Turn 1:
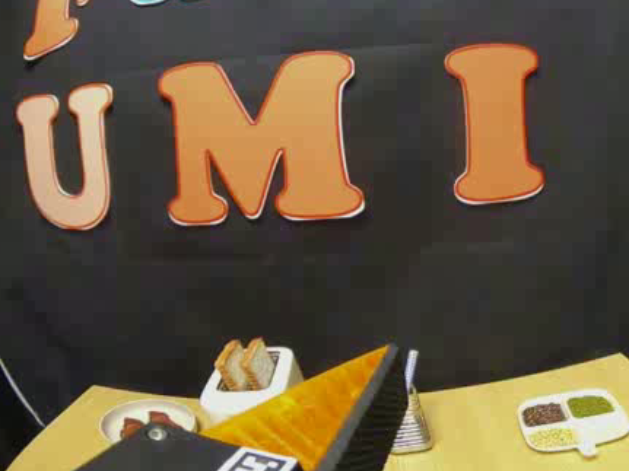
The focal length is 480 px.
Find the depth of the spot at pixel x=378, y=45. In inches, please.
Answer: 29
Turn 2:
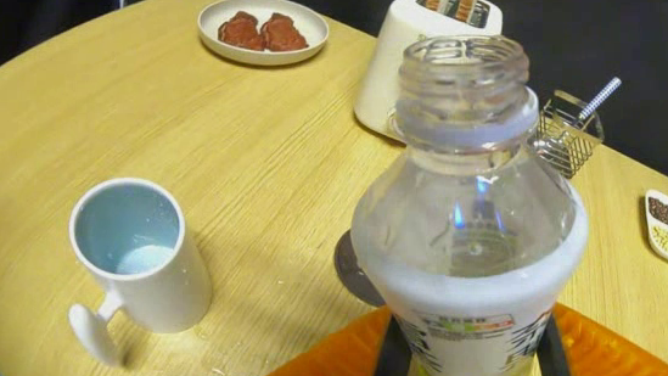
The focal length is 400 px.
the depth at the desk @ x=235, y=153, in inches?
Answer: 16
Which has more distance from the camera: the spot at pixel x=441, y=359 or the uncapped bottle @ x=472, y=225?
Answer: spot at pixel x=441, y=359
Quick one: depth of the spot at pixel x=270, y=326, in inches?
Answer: 11
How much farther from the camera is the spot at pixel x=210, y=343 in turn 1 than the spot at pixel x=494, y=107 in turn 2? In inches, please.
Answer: 33
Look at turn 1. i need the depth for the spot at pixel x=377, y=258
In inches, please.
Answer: 32
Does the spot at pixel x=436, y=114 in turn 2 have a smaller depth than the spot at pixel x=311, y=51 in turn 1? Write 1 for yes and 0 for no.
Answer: 1
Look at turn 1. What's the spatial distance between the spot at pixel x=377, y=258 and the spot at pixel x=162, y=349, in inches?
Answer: 20
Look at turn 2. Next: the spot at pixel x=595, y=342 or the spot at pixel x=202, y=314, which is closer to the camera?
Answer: spot at pixel x=595, y=342
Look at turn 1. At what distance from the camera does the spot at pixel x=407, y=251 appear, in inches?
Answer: 31
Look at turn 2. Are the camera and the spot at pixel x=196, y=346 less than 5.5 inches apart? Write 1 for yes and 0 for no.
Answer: 0
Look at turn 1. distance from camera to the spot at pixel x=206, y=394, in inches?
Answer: 24
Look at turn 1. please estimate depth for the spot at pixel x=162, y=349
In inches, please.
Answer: 37
